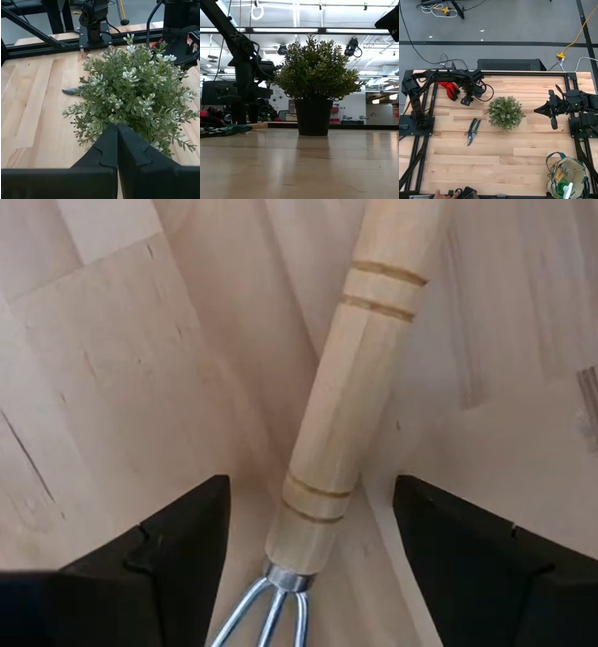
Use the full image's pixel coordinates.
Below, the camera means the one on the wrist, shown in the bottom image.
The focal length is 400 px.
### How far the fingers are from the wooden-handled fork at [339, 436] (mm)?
Something like 24 millimetres.

